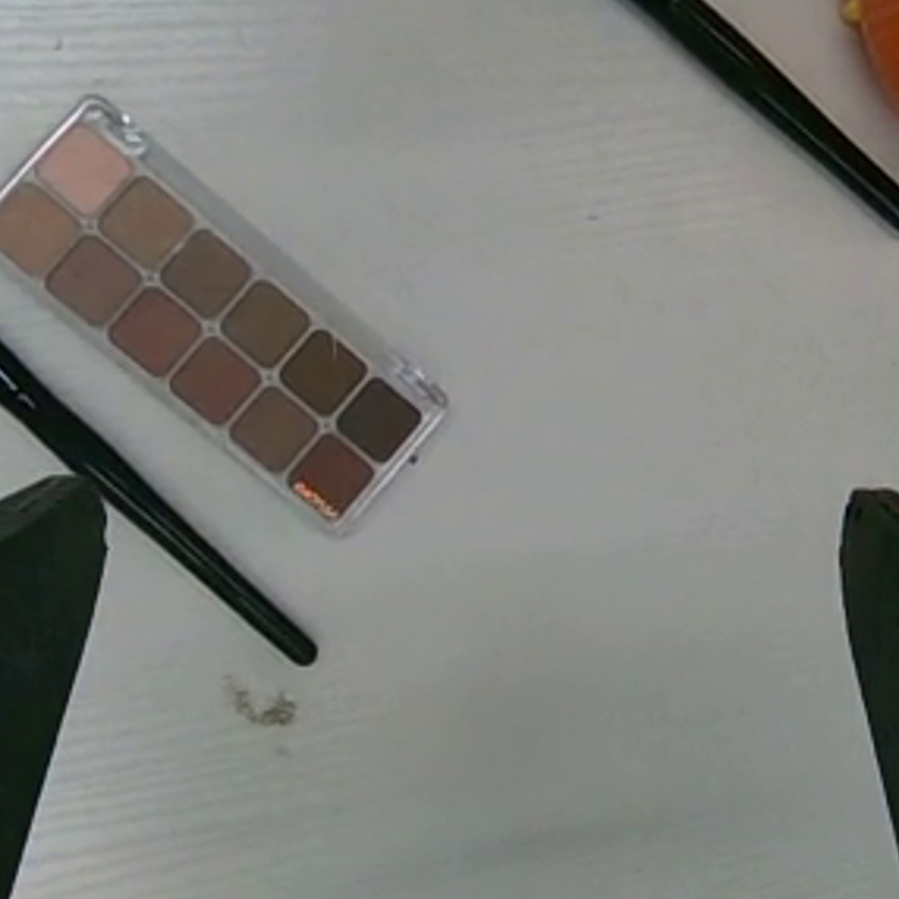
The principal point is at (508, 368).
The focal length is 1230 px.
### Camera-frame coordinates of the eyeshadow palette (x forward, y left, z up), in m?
(0.328, 0.108, 0.038)

